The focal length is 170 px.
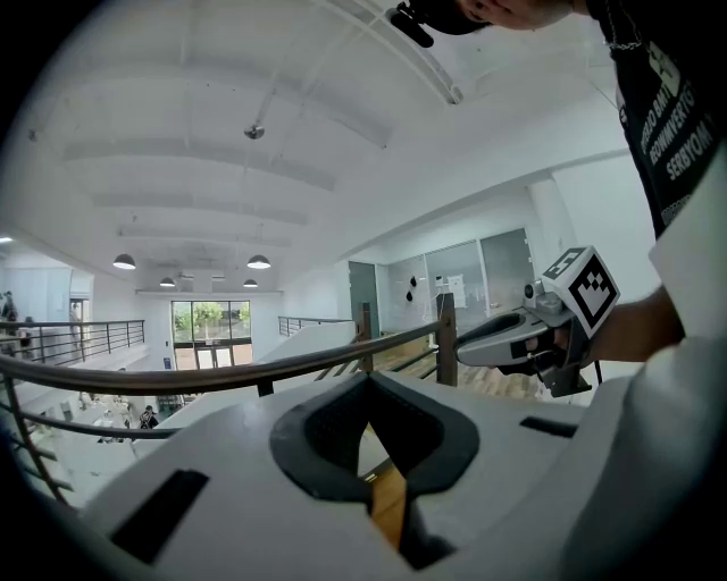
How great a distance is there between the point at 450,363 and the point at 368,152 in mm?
3393

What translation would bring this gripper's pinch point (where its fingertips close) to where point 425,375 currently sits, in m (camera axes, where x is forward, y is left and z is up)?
(1.219, -0.491, -0.675)

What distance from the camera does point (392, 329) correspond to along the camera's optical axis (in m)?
4.804

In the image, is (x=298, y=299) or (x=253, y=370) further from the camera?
(x=298, y=299)

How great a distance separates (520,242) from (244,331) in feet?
29.502

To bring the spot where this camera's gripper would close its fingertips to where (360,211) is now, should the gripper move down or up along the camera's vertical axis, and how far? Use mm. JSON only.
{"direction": "up", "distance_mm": 1355}

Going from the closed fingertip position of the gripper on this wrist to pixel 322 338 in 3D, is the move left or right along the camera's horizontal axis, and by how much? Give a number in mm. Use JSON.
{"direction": "left", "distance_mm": 640}

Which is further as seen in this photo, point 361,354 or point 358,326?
point 358,326

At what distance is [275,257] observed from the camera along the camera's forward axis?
613.8 centimetres

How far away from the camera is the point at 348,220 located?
2995 mm

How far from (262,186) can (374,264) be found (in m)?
3.371

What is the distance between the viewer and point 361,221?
2708 mm

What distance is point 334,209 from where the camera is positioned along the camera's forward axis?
338.3cm

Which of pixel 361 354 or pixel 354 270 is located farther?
pixel 354 270

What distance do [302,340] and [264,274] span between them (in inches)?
205.21

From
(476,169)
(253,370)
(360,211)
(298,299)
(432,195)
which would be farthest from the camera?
(298,299)

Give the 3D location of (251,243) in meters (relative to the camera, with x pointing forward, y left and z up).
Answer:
(4.768, 3.627, 1.455)

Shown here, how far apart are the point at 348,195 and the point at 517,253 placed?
11.213ft

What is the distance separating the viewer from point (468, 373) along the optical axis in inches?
98.45

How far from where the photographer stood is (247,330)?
19.973ft

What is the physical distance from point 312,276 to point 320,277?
0.463m

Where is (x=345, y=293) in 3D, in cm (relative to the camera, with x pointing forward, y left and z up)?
(401.6, 48.1, -9.6)

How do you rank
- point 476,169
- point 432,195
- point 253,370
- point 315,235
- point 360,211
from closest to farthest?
point 253,370 → point 476,169 → point 432,195 → point 360,211 → point 315,235

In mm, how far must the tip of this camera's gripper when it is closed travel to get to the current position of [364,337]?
2756

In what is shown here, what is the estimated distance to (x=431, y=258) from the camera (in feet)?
13.296

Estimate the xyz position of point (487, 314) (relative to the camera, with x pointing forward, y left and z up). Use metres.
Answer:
(3.052, -2.460, -0.521)

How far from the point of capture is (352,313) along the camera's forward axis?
416.8 cm
